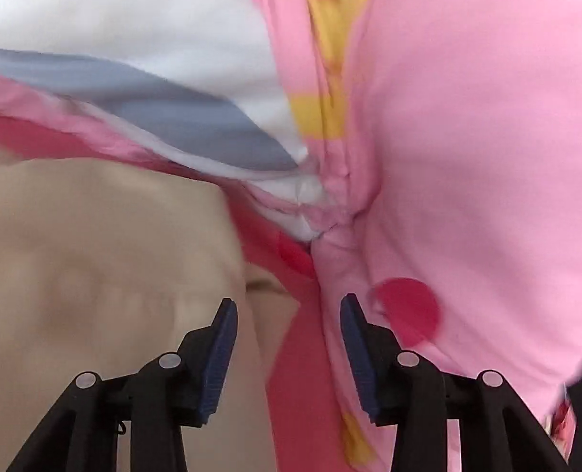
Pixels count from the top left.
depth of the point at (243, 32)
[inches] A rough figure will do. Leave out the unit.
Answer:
4
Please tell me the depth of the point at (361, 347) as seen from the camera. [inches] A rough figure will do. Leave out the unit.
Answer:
3
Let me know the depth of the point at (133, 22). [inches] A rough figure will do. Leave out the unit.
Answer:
3
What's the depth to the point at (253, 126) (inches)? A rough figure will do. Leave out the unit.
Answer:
5
